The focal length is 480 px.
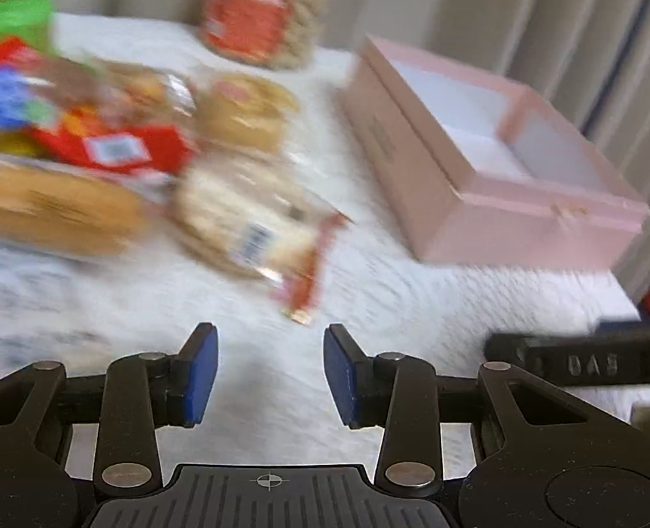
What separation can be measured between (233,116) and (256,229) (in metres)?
0.092

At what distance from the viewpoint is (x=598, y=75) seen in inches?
22.66

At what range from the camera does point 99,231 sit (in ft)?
0.572

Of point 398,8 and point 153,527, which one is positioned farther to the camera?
point 398,8

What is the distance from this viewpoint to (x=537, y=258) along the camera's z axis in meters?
0.313

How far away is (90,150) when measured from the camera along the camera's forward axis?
230mm

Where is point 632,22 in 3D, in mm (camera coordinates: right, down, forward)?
(453, -323, 518)

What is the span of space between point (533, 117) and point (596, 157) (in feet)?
0.316

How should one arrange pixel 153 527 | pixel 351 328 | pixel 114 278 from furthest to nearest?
pixel 351 328
pixel 114 278
pixel 153 527

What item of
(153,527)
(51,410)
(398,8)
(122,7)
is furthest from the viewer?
(398,8)

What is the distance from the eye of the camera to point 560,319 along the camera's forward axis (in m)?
0.296

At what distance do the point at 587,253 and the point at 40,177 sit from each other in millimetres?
356

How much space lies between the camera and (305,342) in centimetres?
22.1

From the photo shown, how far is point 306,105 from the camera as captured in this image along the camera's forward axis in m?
0.390

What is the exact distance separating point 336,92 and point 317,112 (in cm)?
5.8

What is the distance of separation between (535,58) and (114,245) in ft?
1.880

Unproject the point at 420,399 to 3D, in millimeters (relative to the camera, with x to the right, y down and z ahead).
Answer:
(18, 26, 88)

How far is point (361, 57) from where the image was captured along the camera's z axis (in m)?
0.378

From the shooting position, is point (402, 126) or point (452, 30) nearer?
point (402, 126)

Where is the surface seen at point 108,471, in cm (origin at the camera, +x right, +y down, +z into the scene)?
(-3.1, 3.2, 6.1)

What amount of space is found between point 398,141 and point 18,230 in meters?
0.240

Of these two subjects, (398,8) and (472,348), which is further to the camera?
(398,8)

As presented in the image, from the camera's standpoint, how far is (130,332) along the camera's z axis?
0.627 feet
